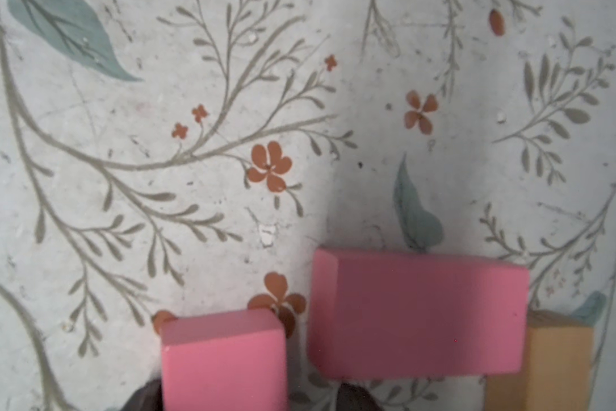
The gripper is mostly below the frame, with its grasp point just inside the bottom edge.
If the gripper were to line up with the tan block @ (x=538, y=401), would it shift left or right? Hmm, right.
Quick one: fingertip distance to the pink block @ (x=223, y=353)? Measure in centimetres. It's 2.2 cm.
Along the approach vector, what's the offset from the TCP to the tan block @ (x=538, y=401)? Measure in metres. About 0.013 m along the axis.
